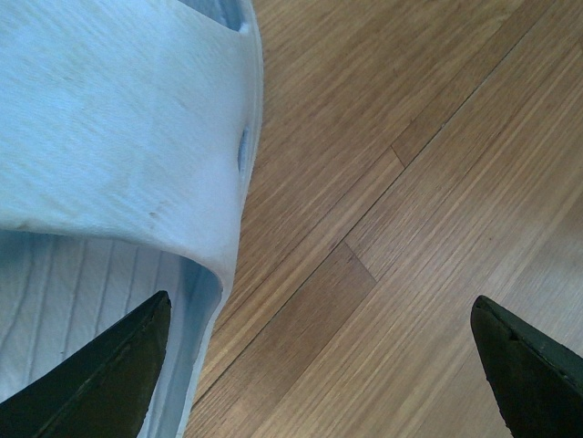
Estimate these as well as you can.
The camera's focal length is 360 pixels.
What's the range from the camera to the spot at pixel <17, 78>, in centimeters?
About 7.3 cm from the camera.
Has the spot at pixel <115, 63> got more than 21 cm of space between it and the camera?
no
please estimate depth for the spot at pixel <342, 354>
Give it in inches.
I'd estimate 7.6 in.
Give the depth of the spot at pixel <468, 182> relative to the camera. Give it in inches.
Roughly 8.9 in.
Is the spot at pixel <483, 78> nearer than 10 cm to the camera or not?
no
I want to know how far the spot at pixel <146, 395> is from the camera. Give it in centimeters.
It's about 8.6 cm away.
